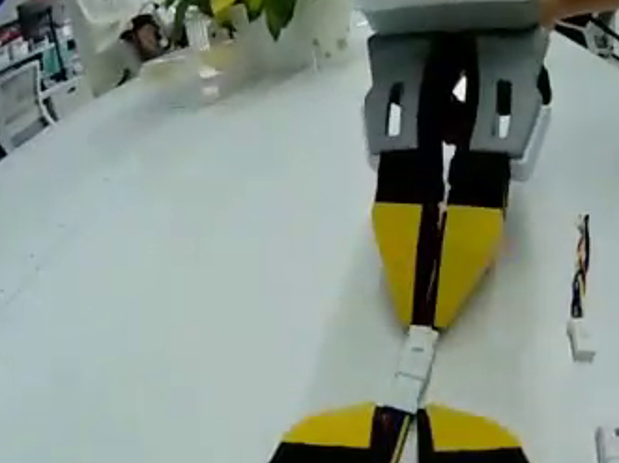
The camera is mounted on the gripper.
How far back from the lens is the white table seen at (x=92, y=264) (centimetres)? Tell me briefly.
It's roughly 24.4cm from the lens.
How far back from the lens is the spot at (x=333, y=183) (centimetres)? Tell me briefly.
It's roughly 26.5cm from the lens.
How far back from the lens is the spot at (x=163, y=19) (centimetres)? Tell me briefly.
It's roughly 107.5cm from the lens.
How far back from the lens is the spot at (x=492, y=340) (centimetres)? Tell me briefly.
It's roughly 13.8cm from the lens.
How far back from the lens is the spot at (x=343, y=183) (centimetres)? Tell me briefly.
It's roughly 26.3cm from the lens.
How far back from the lens is the spot at (x=94, y=111) (centimetres)? Tell me briefly.
It's roughly 76.6cm from the lens.
Identify whichever of the spot at (x=556, y=81) and the spot at (x=590, y=150) lies farther from the camera. Tell me briefly.
The spot at (x=556, y=81).
Distance, the white table seen at (x=92, y=264) to the spot at (x=492, y=340) (centimetres)? Tell me briefly.
Estimated: 24.8cm.
